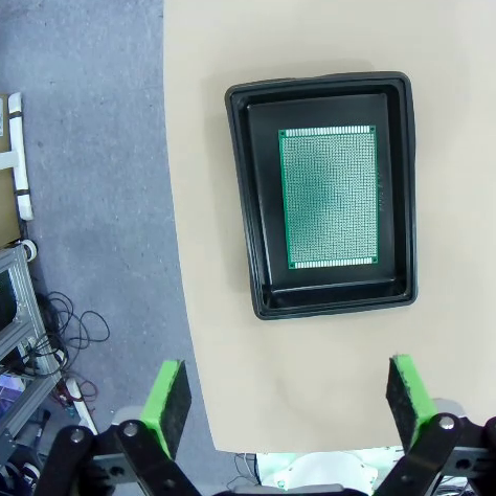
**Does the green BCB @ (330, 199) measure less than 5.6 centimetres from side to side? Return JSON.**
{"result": false}

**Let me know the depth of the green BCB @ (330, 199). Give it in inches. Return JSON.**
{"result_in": 12.3}

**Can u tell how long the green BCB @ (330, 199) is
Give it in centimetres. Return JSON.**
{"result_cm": 11.9}

